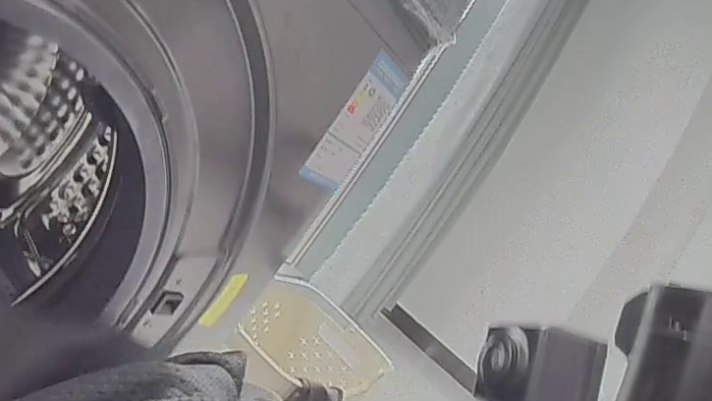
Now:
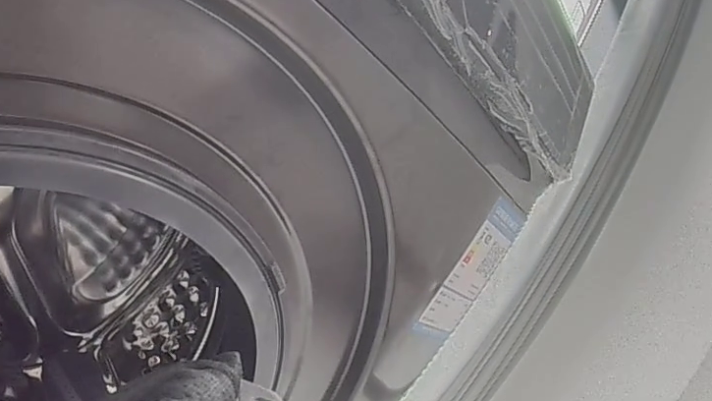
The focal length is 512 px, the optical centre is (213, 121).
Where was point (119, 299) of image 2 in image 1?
[35, 175]
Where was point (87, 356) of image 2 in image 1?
[7, 231]
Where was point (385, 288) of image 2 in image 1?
[268, 127]
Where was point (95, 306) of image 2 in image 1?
[12, 181]
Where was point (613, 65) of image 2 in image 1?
out of view
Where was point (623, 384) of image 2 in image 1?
[530, 279]
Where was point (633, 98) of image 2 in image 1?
[550, 9]
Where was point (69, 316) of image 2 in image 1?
out of view
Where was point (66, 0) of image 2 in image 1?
out of view
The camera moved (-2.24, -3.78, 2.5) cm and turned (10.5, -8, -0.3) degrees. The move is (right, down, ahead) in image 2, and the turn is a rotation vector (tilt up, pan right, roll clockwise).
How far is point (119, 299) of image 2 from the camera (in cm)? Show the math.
Match in image 1: (35, 175)
Lens distortion: too large to triangulate
Estimated depth ≈ 60.0 cm
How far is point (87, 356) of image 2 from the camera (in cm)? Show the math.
Match in image 1: (7, 231)
Lens distortion: too large to triangulate
Estimated depth ≈ 57.4 cm
